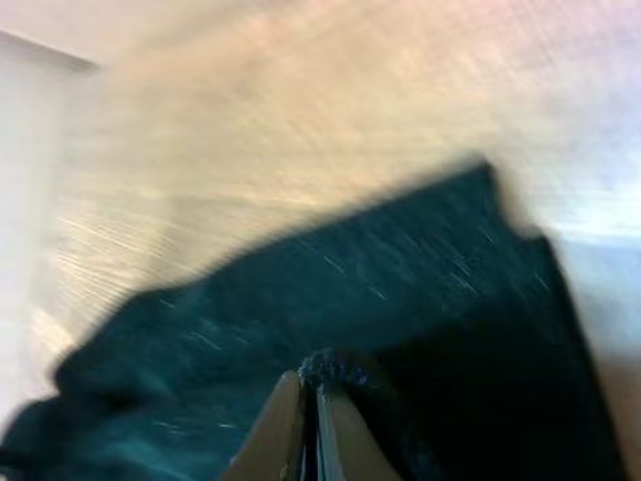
Input: Between the surface at <32, 195> and the black knit at pixel <422, 307>, what's closest to the camera?
Output: the black knit at pixel <422, 307>
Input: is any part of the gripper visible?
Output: Yes, its fingertips show at the bottom edge.
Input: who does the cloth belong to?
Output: Can't tell who owns it from the photo.
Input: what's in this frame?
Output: A blurry wrist-camera view of dark, crumpled fabric on a light wood-look surface, with the gripper's fingertips at the bottom edge.
Input: What is the distance between the camera and the surface at <510, 250>?
Output: ~19.4 centimetres
Input: Along the viewing direction, how far away is the surface at <367, 253>?
Output: ~23.6 centimetres
